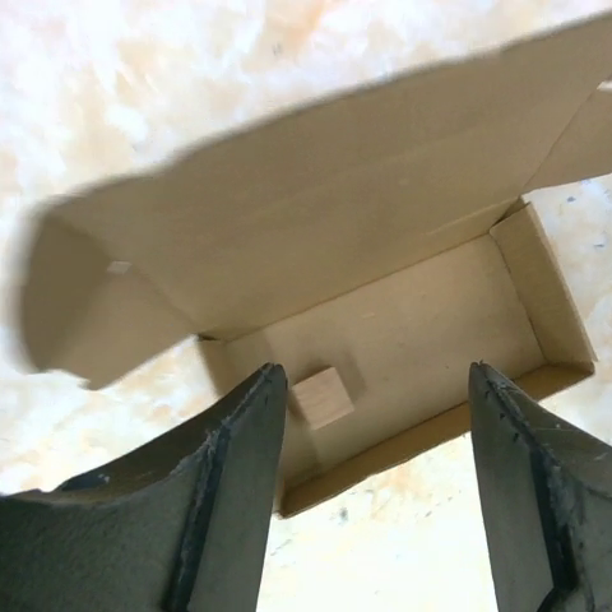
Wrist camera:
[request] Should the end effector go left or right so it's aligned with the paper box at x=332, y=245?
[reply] Going by the photo, left.
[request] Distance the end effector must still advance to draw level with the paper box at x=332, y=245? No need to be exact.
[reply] About 3 inches, forward only.
